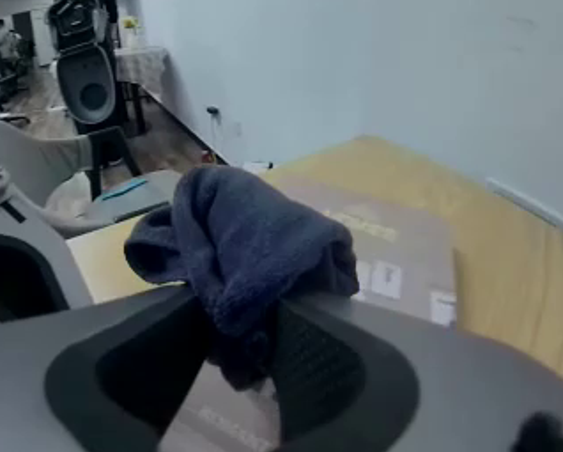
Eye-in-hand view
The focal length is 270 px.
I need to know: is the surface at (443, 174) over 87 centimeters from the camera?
No.

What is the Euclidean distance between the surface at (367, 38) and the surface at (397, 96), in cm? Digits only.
21.8

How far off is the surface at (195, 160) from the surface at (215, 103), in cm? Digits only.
50.8

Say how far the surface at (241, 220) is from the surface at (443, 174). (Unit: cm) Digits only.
39.1

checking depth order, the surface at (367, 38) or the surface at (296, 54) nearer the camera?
surface at (367, 38)

